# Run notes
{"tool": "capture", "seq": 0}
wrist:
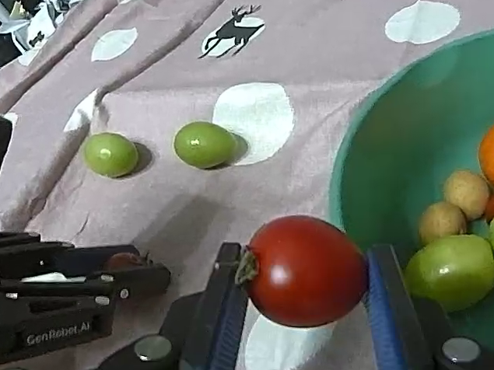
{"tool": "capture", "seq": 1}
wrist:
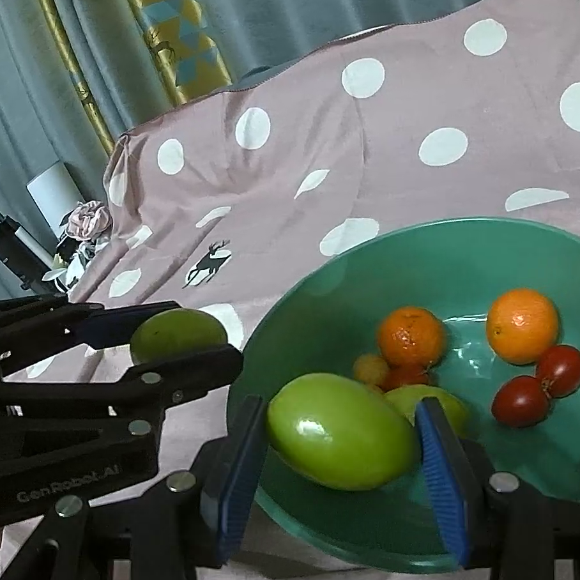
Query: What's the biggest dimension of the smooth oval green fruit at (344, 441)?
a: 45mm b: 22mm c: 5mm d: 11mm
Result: a
